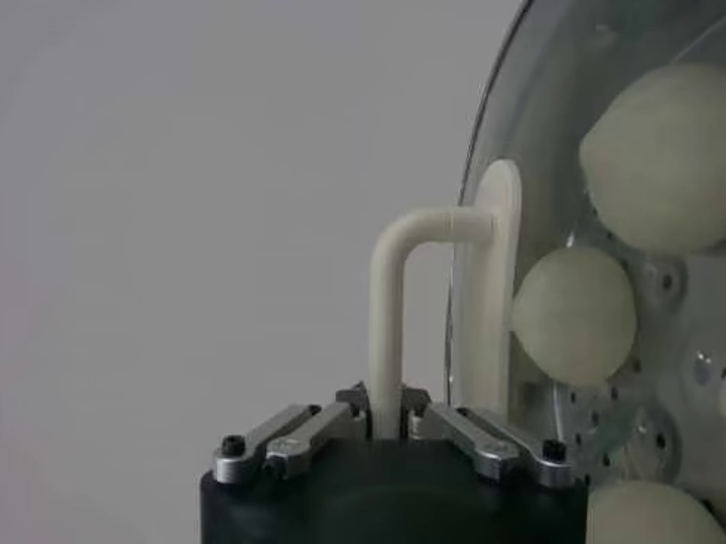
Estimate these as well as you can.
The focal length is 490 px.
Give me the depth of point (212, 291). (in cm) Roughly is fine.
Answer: 51 centimeters
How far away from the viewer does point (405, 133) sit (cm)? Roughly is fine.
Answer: 50 centimeters
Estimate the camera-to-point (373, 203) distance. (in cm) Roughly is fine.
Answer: 51 centimeters
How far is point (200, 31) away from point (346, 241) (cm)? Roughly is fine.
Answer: 25 centimeters
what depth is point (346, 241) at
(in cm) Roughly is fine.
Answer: 51 centimeters
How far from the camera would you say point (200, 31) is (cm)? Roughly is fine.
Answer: 47 centimeters
